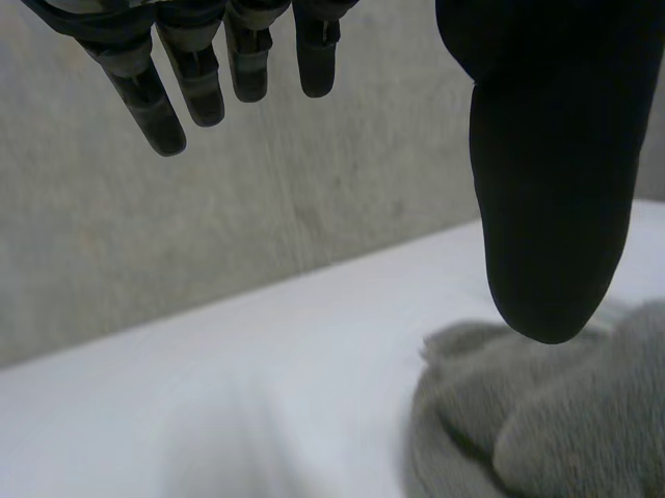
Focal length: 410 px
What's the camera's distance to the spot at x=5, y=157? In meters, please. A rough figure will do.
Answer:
0.54 m
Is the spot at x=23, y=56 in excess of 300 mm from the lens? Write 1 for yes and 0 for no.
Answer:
1
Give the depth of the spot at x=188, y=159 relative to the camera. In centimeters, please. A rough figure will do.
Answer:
63 cm
